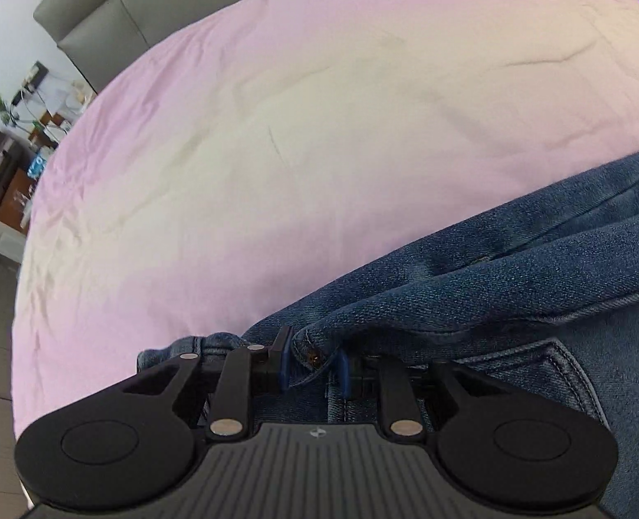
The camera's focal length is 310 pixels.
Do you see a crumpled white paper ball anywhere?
no
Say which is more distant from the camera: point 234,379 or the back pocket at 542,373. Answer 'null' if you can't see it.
the back pocket at 542,373
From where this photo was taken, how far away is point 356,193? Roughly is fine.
21 cm
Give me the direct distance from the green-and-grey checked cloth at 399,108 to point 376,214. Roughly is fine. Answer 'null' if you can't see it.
null
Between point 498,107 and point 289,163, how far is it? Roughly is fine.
17 cm
